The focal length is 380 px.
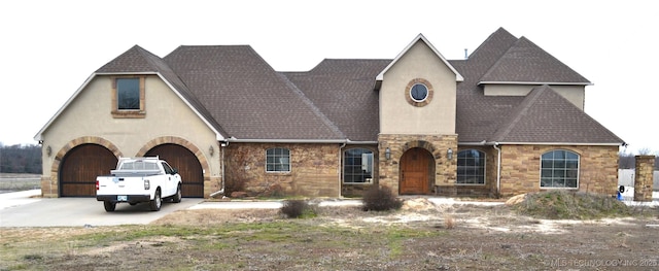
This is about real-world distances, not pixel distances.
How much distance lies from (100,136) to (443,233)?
48.2 ft

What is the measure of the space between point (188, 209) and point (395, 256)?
28.3ft

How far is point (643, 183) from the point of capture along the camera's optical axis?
57.0 ft

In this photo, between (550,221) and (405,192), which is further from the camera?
(405,192)

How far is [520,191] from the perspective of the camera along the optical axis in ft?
56.1

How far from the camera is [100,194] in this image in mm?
12391

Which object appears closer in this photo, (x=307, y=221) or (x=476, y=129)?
(x=307, y=221)

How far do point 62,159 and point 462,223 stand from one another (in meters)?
16.5

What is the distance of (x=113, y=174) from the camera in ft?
42.6

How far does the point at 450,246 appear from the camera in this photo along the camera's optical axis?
849 cm

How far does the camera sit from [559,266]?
7.10 metres

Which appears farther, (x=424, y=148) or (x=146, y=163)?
(x=424, y=148)

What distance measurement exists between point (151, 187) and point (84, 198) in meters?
6.15

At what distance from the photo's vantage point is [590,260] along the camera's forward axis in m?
7.50

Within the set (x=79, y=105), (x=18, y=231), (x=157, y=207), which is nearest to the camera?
(x=18, y=231)

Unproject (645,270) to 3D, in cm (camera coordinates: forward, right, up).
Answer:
(696, 573, -245)

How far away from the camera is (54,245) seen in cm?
849

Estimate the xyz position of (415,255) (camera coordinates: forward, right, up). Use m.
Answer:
(7.77, 1.74, -2.42)

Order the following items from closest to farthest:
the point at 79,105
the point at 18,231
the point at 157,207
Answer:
the point at 18,231 → the point at 157,207 → the point at 79,105

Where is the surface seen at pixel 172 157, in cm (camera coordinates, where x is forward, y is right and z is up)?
(1708, -700, -96)

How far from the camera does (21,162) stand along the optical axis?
2019 inches

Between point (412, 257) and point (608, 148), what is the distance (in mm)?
14178

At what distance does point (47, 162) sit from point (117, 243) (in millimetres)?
10957
